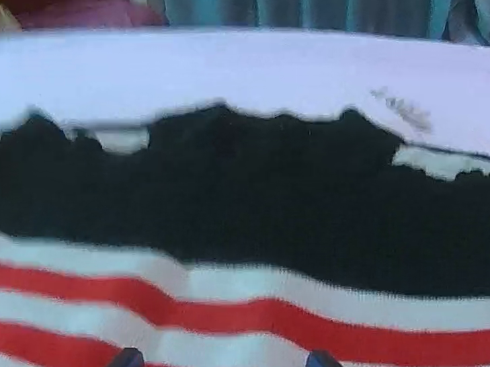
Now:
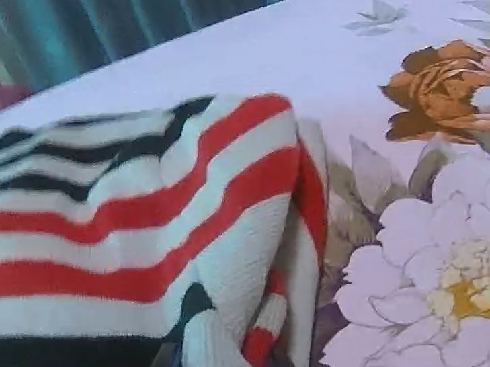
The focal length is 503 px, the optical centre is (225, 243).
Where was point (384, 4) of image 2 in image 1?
out of view
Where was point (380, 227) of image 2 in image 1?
out of view
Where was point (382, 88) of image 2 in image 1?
out of view
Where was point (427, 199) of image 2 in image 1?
out of view
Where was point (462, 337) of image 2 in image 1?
out of view
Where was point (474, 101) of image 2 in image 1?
out of view
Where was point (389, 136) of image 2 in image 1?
out of view
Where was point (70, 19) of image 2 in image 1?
out of view
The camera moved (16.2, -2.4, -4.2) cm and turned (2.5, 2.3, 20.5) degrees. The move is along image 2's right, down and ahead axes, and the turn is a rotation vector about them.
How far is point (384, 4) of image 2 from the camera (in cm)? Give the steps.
Same point in image 1: out of view, so can't triangulate
Depth by eye ≈ 36.9 cm
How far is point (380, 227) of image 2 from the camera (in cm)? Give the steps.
Same point in image 1: out of view, so can't triangulate
Depth by eye ≈ 21.4 cm
